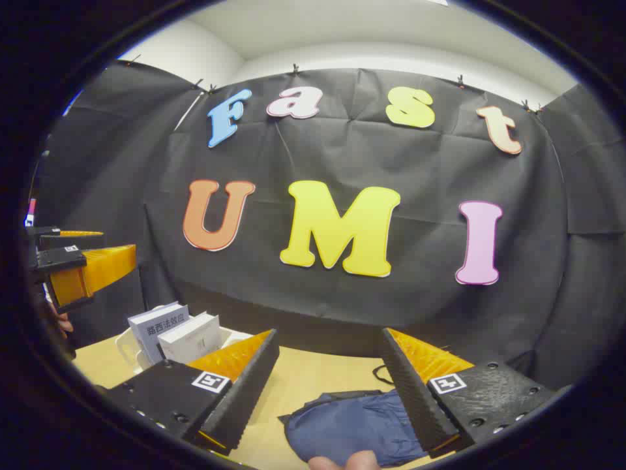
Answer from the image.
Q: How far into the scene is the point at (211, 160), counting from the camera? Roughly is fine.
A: 84 cm
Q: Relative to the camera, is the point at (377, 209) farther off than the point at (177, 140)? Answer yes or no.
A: No
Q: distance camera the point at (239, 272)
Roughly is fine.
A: 74 cm
